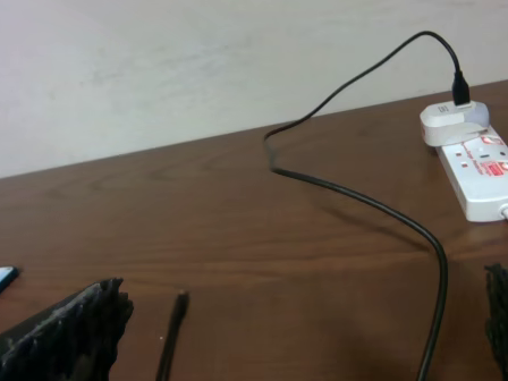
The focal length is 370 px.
left or right to line up w/ the socket? -> Right
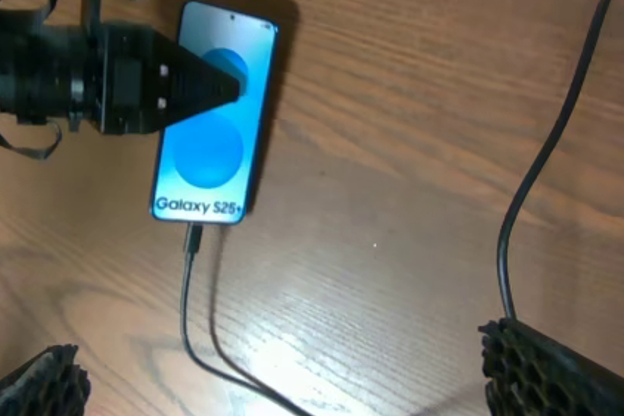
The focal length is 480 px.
left or right to line up w/ the phone? -> Left
